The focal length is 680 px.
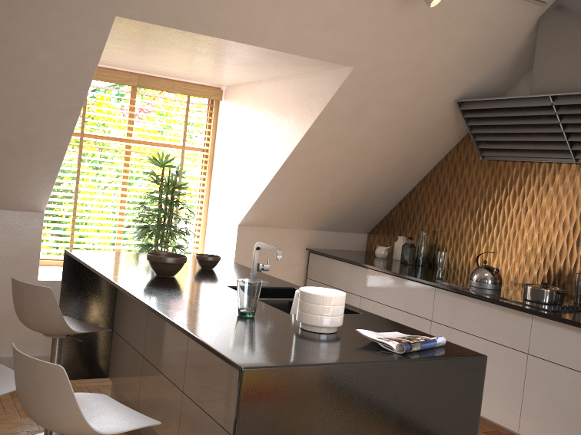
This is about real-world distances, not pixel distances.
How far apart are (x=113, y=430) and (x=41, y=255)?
11.1ft

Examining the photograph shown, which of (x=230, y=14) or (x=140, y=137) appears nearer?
(x=230, y=14)

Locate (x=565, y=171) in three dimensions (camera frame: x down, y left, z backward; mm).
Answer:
(-287, -1706, -4243)

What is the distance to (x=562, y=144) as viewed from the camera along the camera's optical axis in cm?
413

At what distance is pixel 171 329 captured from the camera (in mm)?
3412

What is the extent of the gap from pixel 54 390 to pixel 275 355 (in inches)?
26.3

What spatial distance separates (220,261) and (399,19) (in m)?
1.81

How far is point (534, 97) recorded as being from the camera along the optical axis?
4041mm

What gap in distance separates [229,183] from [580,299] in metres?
2.76

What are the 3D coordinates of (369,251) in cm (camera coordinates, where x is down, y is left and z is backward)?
(29, -68, -591)

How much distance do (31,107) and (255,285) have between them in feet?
6.17

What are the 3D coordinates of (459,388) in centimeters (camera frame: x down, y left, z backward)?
(61, -60, -244)

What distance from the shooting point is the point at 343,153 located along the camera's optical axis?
4827 millimetres

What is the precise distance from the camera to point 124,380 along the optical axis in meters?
4.01

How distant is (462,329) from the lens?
13.4ft

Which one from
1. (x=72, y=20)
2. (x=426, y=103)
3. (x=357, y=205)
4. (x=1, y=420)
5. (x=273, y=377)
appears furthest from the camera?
(x=357, y=205)

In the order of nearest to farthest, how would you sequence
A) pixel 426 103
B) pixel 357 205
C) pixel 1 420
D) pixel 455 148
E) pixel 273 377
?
pixel 273 377 < pixel 1 420 < pixel 426 103 < pixel 455 148 < pixel 357 205

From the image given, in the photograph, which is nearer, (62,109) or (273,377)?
(273,377)

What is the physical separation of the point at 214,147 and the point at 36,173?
6.10 feet

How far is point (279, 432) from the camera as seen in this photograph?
2074mm

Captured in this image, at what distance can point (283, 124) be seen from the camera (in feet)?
15.7

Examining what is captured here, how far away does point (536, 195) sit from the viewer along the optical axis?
174 inches

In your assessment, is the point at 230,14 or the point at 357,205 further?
the point at 357,205
